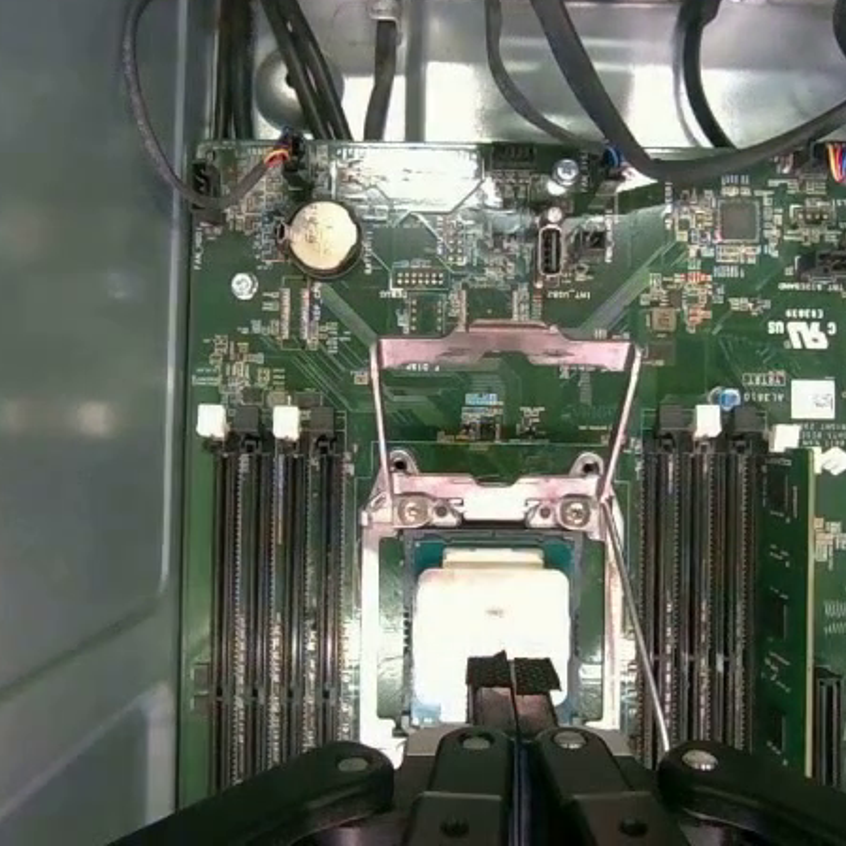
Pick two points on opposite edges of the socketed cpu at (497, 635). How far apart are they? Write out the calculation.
True span ≈ 4.6 cm
Opposite edges: (411, 635), (571, 635)
Span in the image = 571 - 411 = 160 px
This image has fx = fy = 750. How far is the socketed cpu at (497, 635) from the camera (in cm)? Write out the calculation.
Distance = focal length · true span / span in the image = 750 · 4.6 / 160 = 21.6 cm
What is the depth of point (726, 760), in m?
0.106
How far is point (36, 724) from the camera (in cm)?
15.1
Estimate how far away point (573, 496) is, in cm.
21.8
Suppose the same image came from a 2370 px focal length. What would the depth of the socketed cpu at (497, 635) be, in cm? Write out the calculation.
Distance = focal length · true span / span in the image = 2370 · 4.6 / 160 = 68.1 cm
